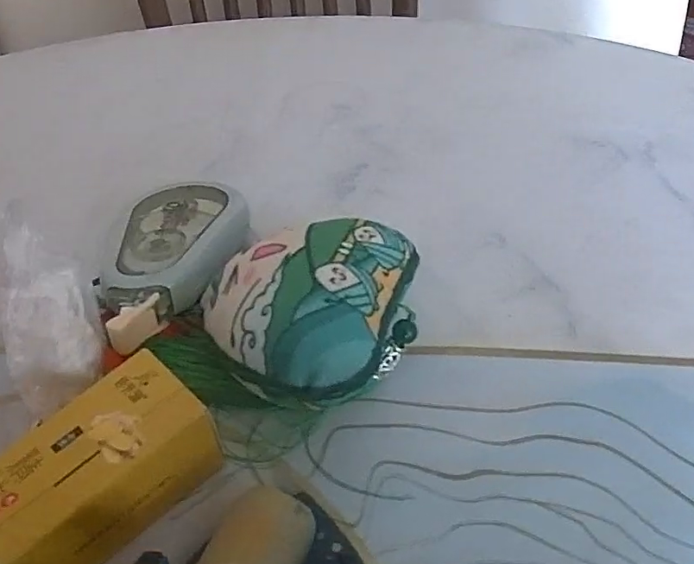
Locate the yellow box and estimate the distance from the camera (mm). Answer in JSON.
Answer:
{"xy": [94, 482], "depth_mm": 148}

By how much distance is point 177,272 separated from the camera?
0.207 m

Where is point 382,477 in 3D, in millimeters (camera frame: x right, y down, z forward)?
(11, 57, 184)

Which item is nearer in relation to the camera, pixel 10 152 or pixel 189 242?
pixel 189 242

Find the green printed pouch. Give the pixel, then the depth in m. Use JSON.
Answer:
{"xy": [318, 313], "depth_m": 0.170}

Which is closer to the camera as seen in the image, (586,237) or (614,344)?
(614,344)

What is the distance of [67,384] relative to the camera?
17.7 cm

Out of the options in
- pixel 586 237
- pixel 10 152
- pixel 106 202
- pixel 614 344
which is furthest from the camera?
pixel 10 152

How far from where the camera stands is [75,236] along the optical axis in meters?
0.269

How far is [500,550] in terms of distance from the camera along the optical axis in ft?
0.545

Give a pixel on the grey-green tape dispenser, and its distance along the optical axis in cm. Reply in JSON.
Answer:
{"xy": [176, 244], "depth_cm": 22.0}

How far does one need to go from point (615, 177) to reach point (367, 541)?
21.4cm

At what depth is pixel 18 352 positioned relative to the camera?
0.589 ft

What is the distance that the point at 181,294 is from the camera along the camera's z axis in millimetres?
204

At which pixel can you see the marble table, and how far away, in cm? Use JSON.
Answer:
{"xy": [526, 175], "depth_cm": 28.9}

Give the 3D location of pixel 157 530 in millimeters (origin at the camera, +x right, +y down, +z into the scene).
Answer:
(-54, 71, 170)

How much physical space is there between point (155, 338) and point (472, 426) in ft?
0.336

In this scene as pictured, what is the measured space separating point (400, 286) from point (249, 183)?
116 mm

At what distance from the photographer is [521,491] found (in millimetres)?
179

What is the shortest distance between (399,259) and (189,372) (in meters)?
0.074

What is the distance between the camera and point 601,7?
1052mm
